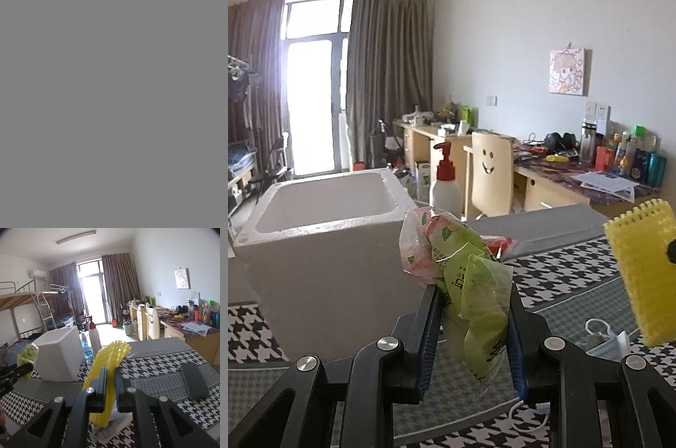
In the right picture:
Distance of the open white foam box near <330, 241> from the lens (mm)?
Approx. 206 mm

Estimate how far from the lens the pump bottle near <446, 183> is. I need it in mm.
Approx. 375 mm

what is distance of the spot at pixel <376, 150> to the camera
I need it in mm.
Approx. 3150 mm

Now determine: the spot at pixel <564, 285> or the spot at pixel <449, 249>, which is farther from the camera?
The spot at pixel <564, 285>

